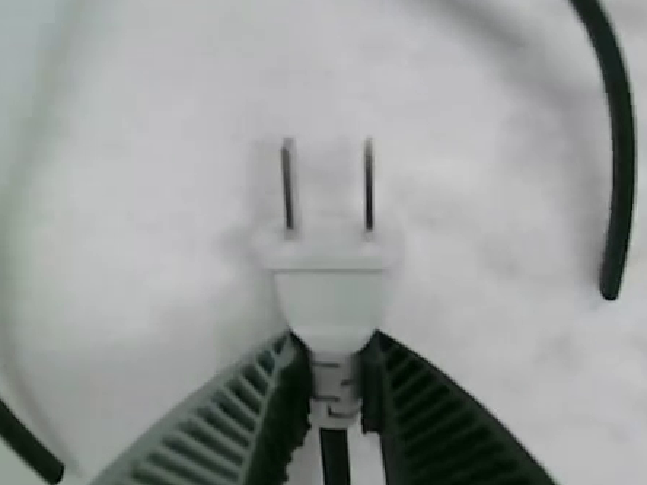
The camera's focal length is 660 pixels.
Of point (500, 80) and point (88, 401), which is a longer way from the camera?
Point (88, 401).
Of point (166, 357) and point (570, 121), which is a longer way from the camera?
Point (166, 357).
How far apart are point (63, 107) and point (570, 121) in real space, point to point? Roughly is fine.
0.08 meters.
